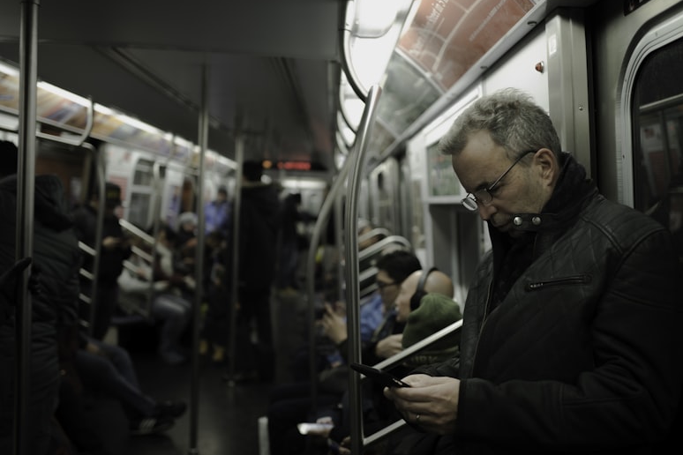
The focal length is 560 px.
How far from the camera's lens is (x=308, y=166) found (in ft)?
38.5

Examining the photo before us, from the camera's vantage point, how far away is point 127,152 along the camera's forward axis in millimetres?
8413

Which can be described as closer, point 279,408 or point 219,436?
point 279,408

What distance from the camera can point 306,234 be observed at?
14786 millimetres

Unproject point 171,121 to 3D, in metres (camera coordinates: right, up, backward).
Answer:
(-1.74, 1.09, -5.94)

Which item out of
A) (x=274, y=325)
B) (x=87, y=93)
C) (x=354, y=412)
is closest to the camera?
(x=354, y=412)

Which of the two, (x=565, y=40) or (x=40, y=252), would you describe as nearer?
(x=565, y=40)

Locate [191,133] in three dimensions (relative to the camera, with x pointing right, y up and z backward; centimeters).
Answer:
(-180, 113, -694)

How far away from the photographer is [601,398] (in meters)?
1.09

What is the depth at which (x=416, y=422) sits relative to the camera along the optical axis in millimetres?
1310

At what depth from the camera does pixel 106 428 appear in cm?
417

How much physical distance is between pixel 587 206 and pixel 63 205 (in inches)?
96.3

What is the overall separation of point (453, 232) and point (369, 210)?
20.4 feet

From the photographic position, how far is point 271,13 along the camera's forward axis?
7.27 ft

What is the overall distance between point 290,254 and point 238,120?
4795 millimetres

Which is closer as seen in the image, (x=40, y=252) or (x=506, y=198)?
(x=506, y=198)

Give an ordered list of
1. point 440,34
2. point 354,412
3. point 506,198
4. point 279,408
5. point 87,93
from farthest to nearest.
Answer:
1. point 87,93
2. point 279,408
3. point 440,34
4. point 354,412
5. point 506,198

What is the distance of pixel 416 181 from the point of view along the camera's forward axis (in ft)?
15.0

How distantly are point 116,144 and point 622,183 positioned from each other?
6426 mm

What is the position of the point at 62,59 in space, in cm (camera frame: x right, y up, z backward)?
(-160, 96, -334)

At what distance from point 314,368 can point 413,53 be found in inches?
75.4

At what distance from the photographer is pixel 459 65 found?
271 centimetres

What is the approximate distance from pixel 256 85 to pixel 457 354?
3.23 m
